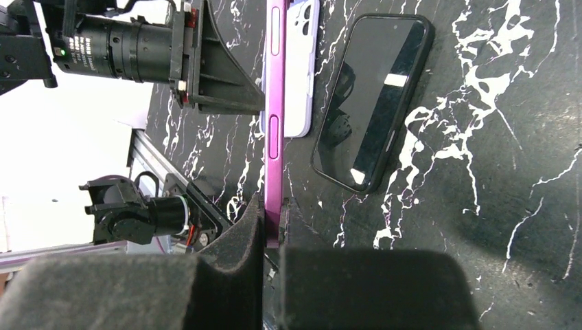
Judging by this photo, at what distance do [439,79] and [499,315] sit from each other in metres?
0.170

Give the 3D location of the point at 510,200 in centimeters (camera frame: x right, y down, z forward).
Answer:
(14.3, 2.1, 19.2)

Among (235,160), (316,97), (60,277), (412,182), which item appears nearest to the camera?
(60,277)

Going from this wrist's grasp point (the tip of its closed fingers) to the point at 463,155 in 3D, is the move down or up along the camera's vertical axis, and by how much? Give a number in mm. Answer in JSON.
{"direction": "up", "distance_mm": 27}

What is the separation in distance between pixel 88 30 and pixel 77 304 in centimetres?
31.7

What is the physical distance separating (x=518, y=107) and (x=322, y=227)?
0.188 m

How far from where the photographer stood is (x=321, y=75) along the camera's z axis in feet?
1.011

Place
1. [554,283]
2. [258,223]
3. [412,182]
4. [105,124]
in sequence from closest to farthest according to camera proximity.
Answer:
[258,223] < [554,283] < [412,182] < [105,124]

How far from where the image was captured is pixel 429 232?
0.228 meters

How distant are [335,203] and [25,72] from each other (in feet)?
0.955

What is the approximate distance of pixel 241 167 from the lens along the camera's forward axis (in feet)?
1.313

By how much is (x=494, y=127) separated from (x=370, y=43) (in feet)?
0.391

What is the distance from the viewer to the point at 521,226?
0.188 metres

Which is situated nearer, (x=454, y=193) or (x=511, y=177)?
(x=511, y=177)

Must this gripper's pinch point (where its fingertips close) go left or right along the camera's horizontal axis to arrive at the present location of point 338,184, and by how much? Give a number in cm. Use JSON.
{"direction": "right", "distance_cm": 5.1}

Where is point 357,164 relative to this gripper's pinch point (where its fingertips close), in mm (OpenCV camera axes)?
(66, -21, 113)

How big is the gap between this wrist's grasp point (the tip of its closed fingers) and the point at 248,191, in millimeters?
243

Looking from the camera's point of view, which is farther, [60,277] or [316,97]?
[316,97]

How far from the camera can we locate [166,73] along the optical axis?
0.977 ft

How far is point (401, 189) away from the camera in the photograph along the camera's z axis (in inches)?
9.60

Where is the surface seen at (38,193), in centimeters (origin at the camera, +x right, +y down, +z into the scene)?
(-31.3, 3.1, 36.3)

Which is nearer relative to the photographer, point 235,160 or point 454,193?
point 454,193

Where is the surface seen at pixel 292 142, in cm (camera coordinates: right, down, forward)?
(0.1, -2.8, 33.4)

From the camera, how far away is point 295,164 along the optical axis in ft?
1.083

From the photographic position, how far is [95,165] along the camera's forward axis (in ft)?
2.192

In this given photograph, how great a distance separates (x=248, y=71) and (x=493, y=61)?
0.924 ft

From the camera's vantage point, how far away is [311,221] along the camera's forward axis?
12.22 inches
